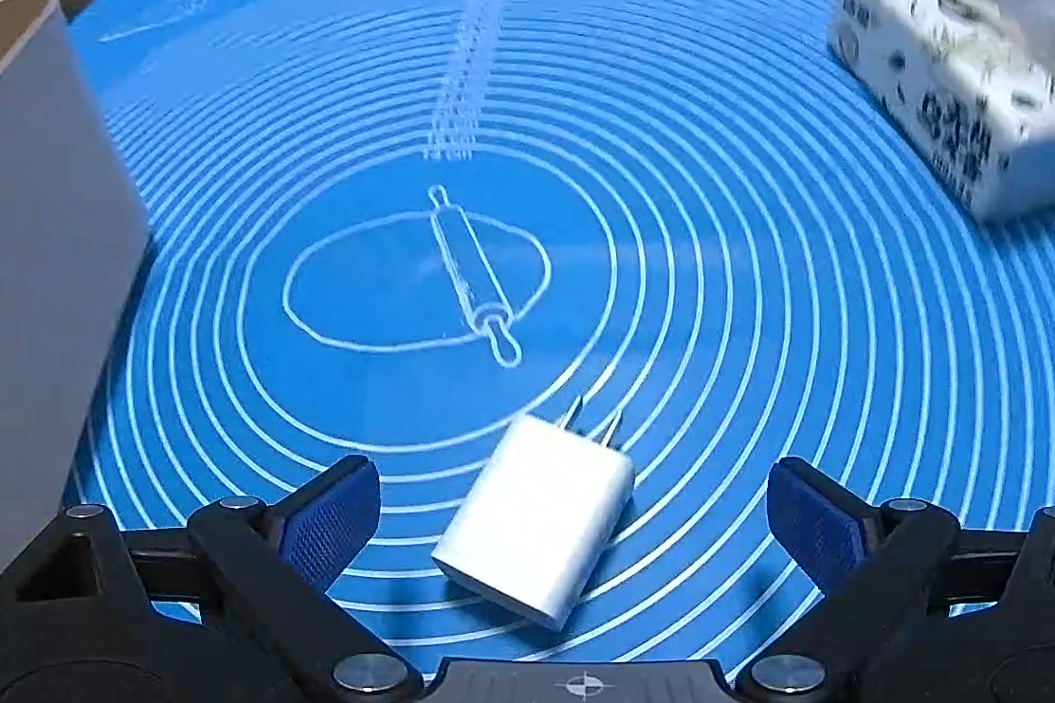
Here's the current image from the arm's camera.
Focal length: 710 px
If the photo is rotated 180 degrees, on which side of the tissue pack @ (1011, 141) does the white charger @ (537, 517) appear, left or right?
right
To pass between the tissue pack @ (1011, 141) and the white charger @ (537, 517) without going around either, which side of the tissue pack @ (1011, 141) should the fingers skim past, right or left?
left
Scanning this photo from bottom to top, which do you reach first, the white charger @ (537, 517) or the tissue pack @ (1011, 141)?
the white charger
